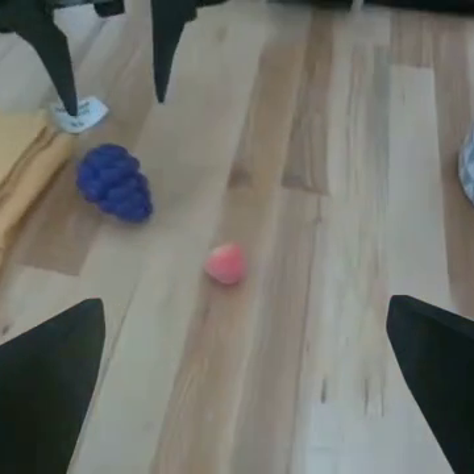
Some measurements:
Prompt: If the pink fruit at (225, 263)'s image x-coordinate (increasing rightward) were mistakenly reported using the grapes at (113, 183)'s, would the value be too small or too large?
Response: too small

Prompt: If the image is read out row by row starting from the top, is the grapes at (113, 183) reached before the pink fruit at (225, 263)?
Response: yes

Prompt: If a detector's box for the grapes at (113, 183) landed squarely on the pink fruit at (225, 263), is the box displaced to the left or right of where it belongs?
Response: right

